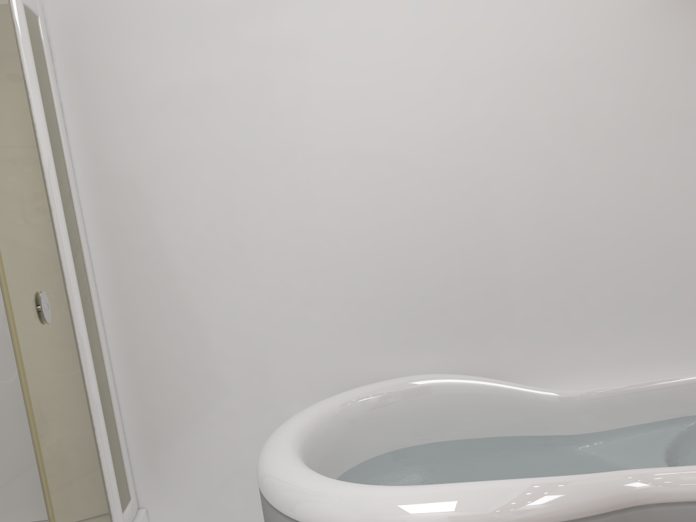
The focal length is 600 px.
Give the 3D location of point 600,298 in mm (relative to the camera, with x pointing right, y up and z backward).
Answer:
(921, -138, -2198)

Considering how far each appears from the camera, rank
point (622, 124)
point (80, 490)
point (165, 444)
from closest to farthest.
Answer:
1. point (80, 490)
2. point (622, 124)
3. point (165, 444)

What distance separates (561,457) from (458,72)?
1.34 metres

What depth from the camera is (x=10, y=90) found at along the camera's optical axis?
193 cm

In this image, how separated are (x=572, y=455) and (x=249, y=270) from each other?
127cm

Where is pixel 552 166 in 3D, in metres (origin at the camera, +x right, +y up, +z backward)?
(0.73, 0.34, -2.17)

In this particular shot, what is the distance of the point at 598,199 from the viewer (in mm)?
2167

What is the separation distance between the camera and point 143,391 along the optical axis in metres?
2.35

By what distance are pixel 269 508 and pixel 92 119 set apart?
1.57 metres

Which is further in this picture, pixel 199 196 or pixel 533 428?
pixel 199 196

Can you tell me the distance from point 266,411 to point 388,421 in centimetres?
51

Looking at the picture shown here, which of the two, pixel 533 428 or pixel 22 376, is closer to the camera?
pixel 22 376

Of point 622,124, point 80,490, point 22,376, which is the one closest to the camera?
point 22,376

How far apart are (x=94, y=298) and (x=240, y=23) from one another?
1158mm

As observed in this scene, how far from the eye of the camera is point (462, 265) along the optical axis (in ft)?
7.29

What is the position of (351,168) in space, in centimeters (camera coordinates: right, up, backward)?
(1, 34, -222)

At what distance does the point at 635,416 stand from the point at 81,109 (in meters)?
2.24

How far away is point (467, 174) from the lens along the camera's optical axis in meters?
2.19

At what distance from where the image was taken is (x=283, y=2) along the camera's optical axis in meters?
2.18

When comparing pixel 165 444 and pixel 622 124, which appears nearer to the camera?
pixel 622 124

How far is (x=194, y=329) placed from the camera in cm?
231

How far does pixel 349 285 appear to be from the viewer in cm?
226

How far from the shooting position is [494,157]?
2.18 m
